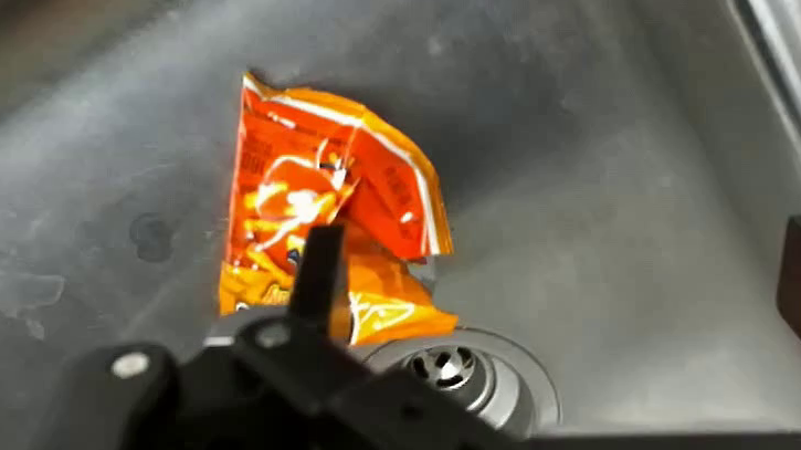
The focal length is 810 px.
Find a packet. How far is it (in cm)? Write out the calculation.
Location: (329, 166)
Edge pixels: (231, 201), (447, 226)
Apparent size = √((447 - 231)² + (226 - 201)²) = 217 px
True size ≈ 9.1 cm
Distance from the camera = focal length × true size / apparent size = 810 × 9.1 / 217 = 34.0 cm
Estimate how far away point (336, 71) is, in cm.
33.6
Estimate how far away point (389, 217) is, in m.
0.314
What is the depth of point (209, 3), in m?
0.322
